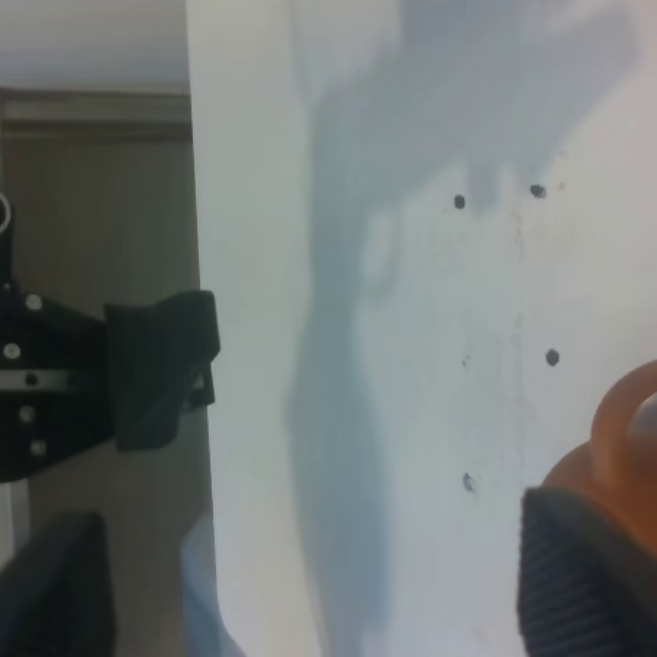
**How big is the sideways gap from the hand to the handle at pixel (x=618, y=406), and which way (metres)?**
right by 0.106 metres

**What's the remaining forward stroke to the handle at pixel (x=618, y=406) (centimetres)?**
14.9 centimetres

